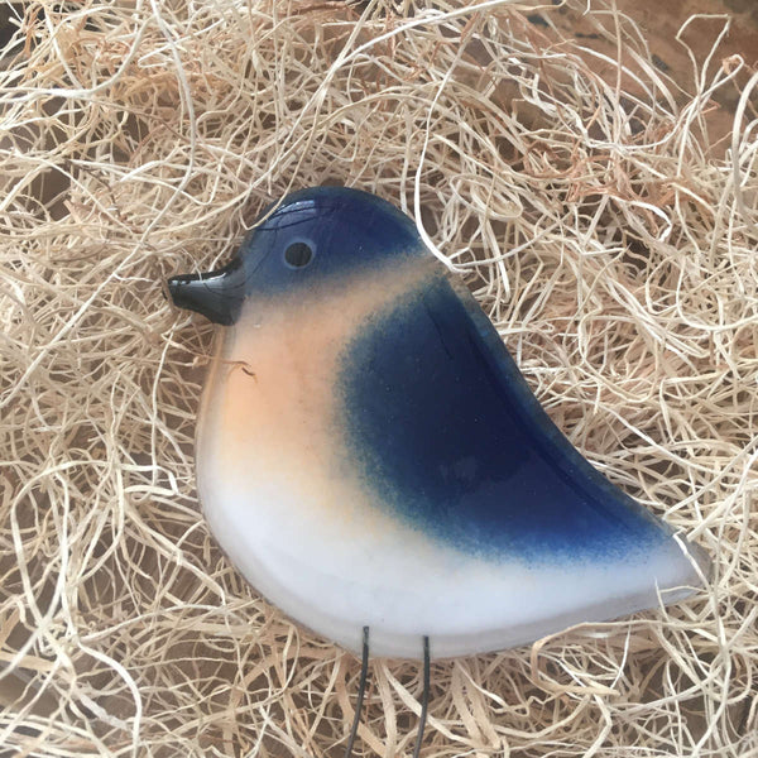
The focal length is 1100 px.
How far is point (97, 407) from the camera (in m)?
0.21
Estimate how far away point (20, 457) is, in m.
0.21
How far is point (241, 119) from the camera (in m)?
0.21
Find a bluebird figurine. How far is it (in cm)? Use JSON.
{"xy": [399, 449], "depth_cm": 20.1}
